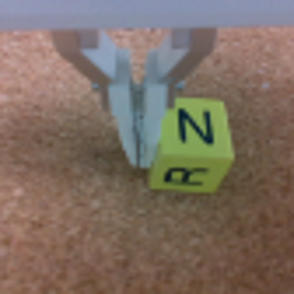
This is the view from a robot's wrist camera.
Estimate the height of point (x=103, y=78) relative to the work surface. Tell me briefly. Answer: Its height is 2.5 centimetres.
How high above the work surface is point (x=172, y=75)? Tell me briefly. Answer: It's 3.1 centimetres up.
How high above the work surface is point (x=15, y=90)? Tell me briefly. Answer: Its height is 0.0 centimetres.
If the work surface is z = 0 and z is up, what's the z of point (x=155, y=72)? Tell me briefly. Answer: It's 2.4 centimetres up.
